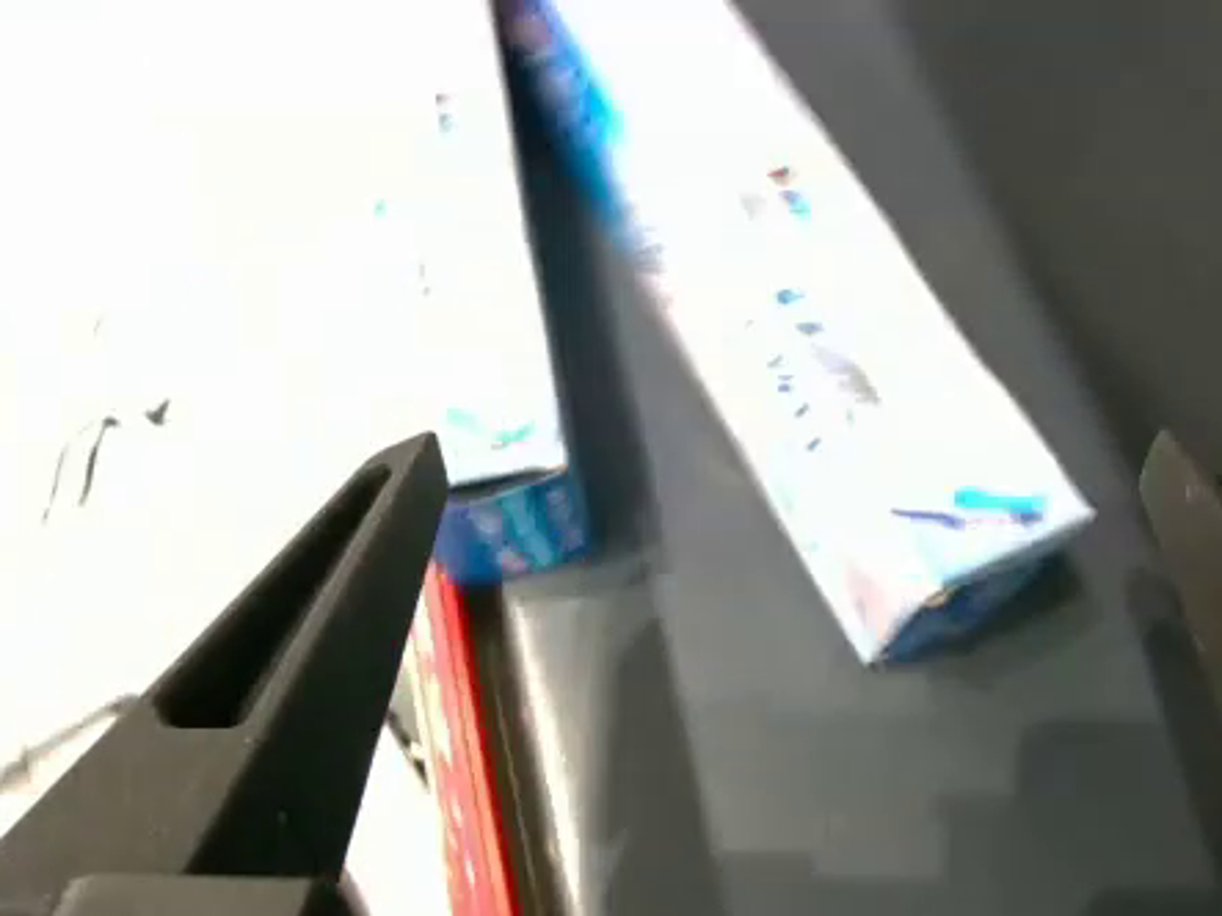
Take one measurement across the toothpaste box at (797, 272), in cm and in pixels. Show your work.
Actual size ≈ 5.0 cm
Edge pixels: (682, 350), (882, 217)
Size in the image = √((882 - 682)² + (350 - 217)²) = 240 px
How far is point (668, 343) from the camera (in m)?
0.209
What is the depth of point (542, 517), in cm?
17.0
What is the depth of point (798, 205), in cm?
18.6
